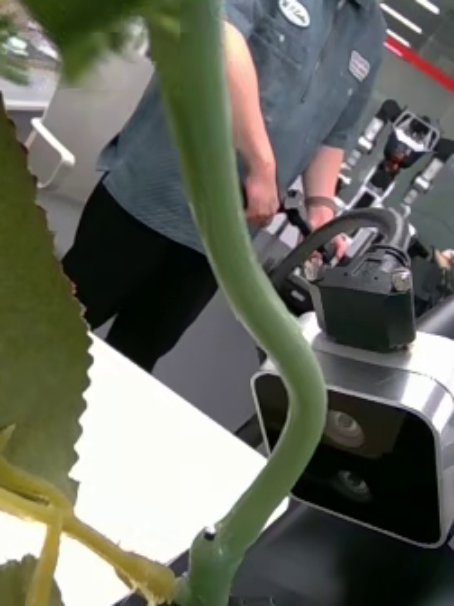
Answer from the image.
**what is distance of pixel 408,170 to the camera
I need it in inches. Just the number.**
175.9

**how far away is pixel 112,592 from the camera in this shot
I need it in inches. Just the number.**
24.4

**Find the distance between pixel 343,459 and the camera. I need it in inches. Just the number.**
6.1

